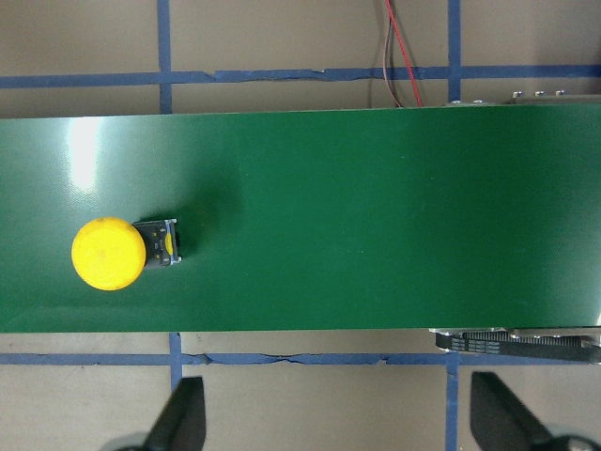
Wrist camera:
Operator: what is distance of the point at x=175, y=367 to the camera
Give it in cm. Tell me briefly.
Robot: The distance between the lens and the point at x=175, y=367 is 38.2 cm.
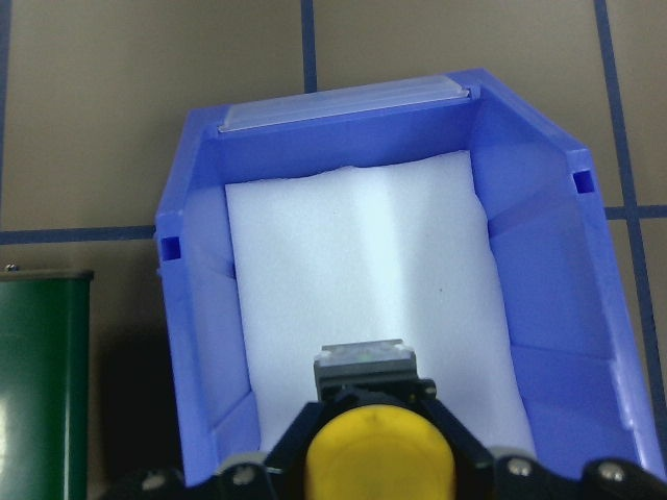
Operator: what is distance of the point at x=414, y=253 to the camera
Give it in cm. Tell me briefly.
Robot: The distance between the lens and the point at x=414, y=253 is 32.5 cm.
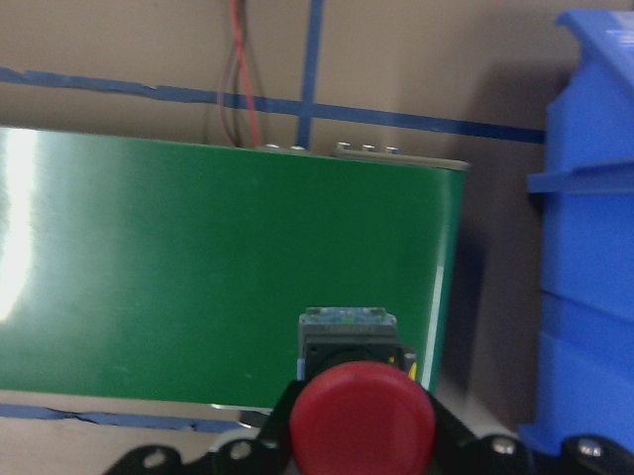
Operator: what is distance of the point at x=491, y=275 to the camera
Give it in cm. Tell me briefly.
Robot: The distance between the lens and the point at x=491, y=275 is 34.5 cm.
